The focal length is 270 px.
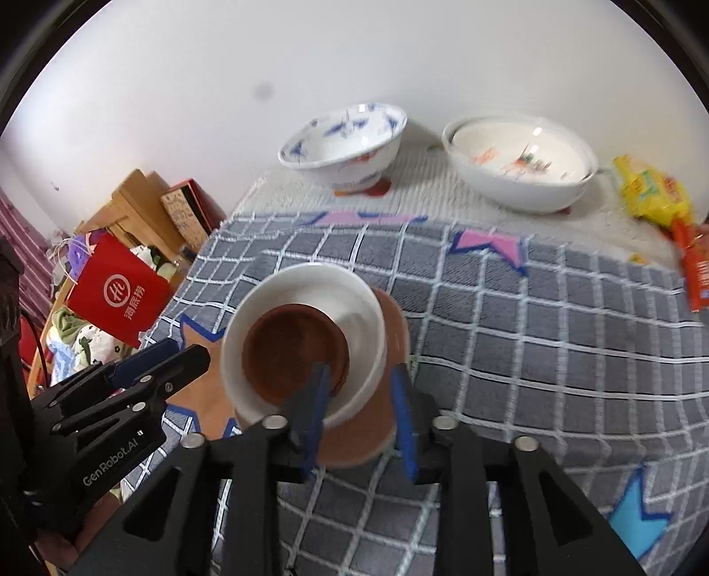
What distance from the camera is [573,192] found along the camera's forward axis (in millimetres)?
196

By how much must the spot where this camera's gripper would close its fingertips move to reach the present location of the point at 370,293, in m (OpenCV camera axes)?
(0.006, -0.042, 0.043)

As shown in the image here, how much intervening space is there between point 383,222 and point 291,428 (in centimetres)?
24.9

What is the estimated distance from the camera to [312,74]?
319mm

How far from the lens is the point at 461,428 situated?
0.241 feet

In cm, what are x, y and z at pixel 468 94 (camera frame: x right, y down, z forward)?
(15.8, -30.4, 29.1)

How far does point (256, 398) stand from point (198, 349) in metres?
0.055

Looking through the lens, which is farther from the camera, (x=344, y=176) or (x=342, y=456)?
(x=344, y=176)

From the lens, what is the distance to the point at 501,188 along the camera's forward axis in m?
0.230

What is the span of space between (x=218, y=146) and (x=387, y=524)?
2.298 ft

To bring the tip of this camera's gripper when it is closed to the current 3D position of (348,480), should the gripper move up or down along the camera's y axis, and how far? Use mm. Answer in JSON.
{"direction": "down", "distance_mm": 99}

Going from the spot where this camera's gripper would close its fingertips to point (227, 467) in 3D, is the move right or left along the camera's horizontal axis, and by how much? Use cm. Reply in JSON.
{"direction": "left", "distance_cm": 3.9}

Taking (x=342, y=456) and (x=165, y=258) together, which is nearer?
(x=342, y=456)

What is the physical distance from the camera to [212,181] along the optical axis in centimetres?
58.9

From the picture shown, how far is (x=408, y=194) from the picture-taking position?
330 millimetres

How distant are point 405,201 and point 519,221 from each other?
0.466 ft

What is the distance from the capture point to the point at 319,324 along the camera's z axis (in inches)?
7.43

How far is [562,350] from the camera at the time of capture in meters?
0.185

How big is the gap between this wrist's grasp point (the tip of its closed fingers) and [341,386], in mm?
48

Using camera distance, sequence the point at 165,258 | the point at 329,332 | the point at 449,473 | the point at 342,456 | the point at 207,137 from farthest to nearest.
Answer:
1. the point at 165,258
2. the point at 207,137
3. the point at 329,332
4. the point at 342,456
5. the point at 449,473

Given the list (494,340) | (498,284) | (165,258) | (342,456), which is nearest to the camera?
(342,456)

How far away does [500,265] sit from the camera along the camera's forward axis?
0.240m

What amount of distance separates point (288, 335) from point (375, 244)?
0.131 meters

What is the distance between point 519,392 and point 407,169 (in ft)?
1.077

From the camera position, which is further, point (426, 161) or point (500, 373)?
point (426, 161)

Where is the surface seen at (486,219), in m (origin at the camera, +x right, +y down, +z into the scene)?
(0.143, -0.094, 0.277)

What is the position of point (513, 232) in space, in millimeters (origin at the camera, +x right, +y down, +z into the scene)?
(160, -73, 248)
